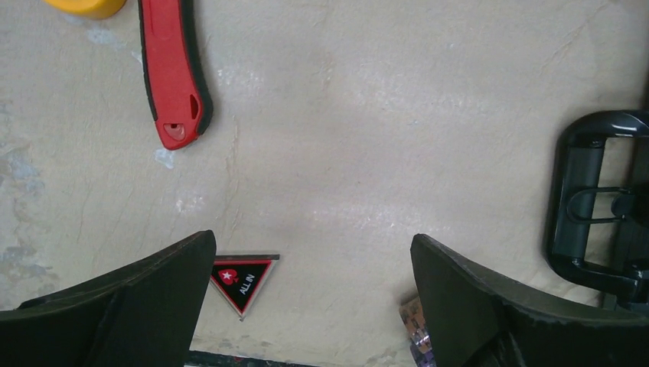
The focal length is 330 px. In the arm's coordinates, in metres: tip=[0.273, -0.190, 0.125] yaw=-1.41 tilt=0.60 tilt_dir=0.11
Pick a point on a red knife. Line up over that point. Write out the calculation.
Red knife: pixel (172, 76)
Going straight down, the gripper lands at: (313, 180)
Gap right in the image ≈ -0.092 m
Gap up in the image ≈ 0.076 m
Image right, in the arm's axes = (cos(yaw), sin(yaw)) = (cos(-1.41), sin(-1.41)) = (0.160, -0.987)
Image up, in the arm's axes = (-sin(yaw), cos(yaw)) = (0.987, 0.160)
Move = gap right × image right + gap up × image up = -0.092 × (0.160, -0.987) + 0.076 × (0.987, 0.160) = (0.060, 0.103) m
Goal = tip + move = (0.273, -0.190) + (0.060, 0.103) = (0.333, -0.087) m
Distance to move = √(0.060² + 0.103²) = 0.119 m
Already lined up (within 0.02 m)? 0.119 ≥ 0.02, so no
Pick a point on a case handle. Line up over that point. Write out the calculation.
Case handle: pixel (585, 207)
Going straight down, the gripper lands at: (313, 180)
Gap right in the image ≈ 0.205 m
Gap up in the image ≈ -0.015 m
Image right, in the arm's axes = (cos(yaw), sin(yaw)) = (cos(-1.41), sin(-1.41)) = (0.160, -0.987)
Image up, in the arm's axes = (-sin(yaw), cos(yaw)) = (0.987, 0.160)
Move = gap right × image right + gap up × image up = 0.205 × (0.160, -0.987) + (-0.015) × (0.987, 0.160) = (0.018, -0.205) m
Goal = tip + move = (0.273, -0.190) + (0.018, -0.205) = (0.291, -0.395) m
Distance to move = √(0.018² + (-0.205)²) = 0.206 m
Already lined up (within 0.02 m)? 0.206 ≥ 0.02, so no
